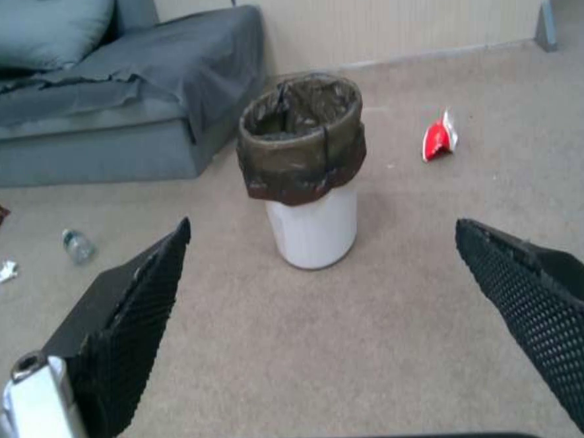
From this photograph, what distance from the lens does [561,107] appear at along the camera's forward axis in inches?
38.36

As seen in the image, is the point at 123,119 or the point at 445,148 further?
the point at 123,119

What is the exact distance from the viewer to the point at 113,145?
1219mm

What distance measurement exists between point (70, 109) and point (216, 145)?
0.521 metres

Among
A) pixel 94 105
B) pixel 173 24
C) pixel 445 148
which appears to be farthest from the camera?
pixel 173 24

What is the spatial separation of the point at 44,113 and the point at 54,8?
0.548 m

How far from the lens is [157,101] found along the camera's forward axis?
103.5 centimetres

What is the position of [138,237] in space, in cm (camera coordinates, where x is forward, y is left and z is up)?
(97.0, 46.4, -4.2)

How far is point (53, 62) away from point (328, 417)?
5.269 ft

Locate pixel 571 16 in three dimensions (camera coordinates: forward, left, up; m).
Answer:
(1.494, -1.313, 0.717)

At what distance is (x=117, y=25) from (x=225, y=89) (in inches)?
35.44

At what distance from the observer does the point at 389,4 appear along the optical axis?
146.8 cm

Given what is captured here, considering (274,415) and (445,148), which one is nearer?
(274,415)

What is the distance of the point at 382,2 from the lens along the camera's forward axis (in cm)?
147.3

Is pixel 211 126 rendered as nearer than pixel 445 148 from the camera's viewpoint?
No

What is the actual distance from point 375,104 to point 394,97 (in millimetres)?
81

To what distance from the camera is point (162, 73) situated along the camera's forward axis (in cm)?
102.8

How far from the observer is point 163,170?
3.999 feet

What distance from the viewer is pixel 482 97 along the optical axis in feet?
3.663

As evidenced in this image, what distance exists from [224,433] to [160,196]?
2.519 feet

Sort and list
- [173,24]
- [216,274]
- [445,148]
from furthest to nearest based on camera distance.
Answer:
[173,24]
[445,148]
[216,274]

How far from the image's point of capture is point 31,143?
1.335 metres

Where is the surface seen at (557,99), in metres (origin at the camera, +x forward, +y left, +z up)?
(1.008, -0.846, 0.284)
